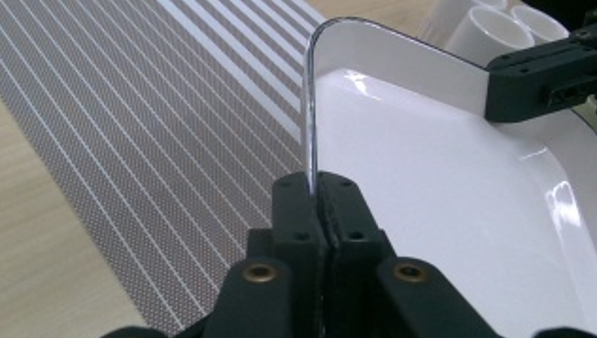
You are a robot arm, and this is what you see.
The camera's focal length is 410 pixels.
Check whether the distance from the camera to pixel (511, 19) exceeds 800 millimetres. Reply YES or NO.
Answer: NO
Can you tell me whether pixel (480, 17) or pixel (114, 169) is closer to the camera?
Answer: pixel (114, 169)
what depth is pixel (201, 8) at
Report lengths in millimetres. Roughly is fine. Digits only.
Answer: 370
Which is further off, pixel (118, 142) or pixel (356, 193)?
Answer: pixel (118, 142)
